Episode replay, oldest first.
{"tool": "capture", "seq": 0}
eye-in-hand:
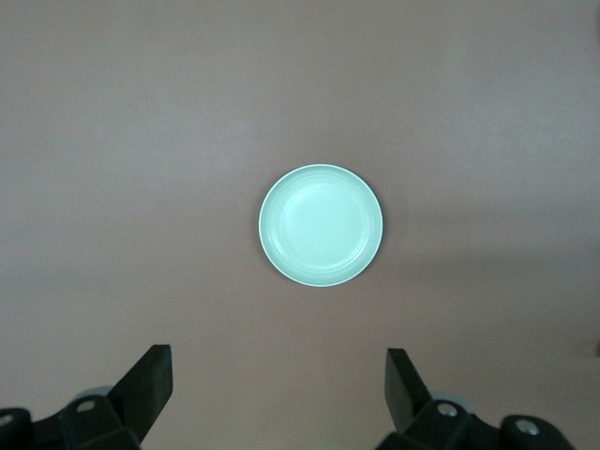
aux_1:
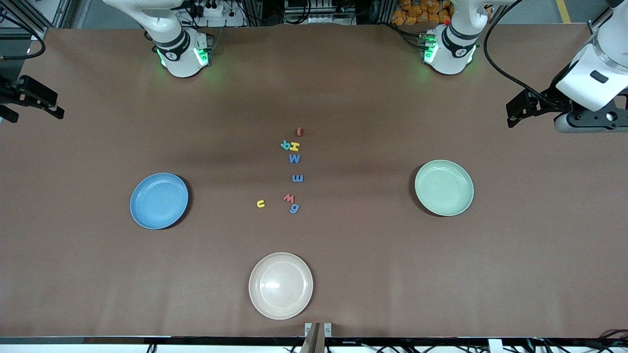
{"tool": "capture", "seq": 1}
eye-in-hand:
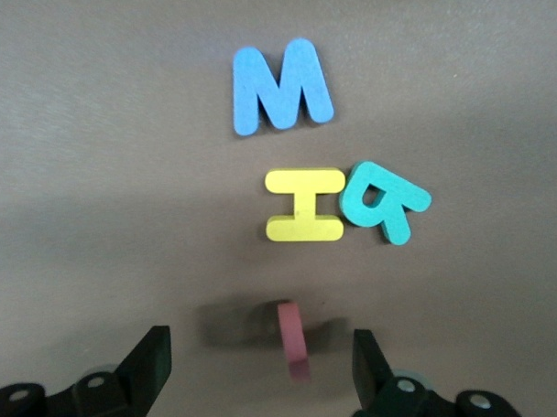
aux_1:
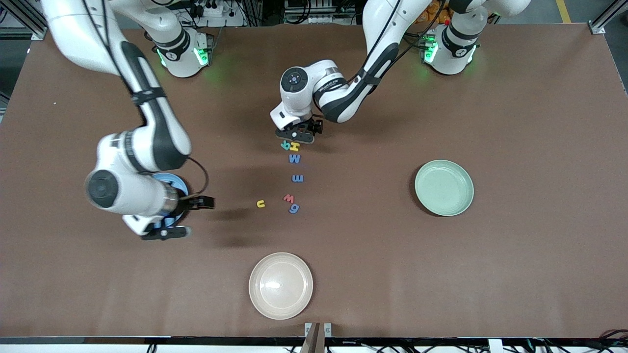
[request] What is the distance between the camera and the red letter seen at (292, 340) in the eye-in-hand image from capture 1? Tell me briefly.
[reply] 14.2cm, roughly.
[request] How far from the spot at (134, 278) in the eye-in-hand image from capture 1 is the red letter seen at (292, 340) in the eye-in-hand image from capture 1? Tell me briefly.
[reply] 7.5cm or so.
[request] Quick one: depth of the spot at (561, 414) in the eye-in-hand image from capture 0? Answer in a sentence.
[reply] The camera is 64.7cm from the spot at (561, 414) in the eye-in-hand image from capture 0.
